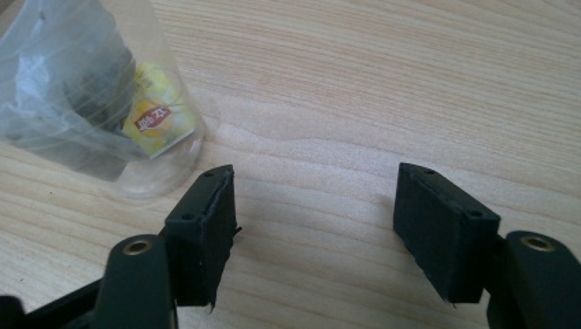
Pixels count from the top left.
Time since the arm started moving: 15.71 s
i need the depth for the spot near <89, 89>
0.082 m
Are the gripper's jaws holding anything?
No, nothing is between them.
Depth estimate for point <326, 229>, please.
0.112 m
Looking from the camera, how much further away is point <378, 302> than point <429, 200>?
0.025 m
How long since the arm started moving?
The arm started moving 15.71 s ago.
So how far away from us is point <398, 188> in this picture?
0.092 m
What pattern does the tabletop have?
Wood grain
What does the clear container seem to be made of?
Clear plastic
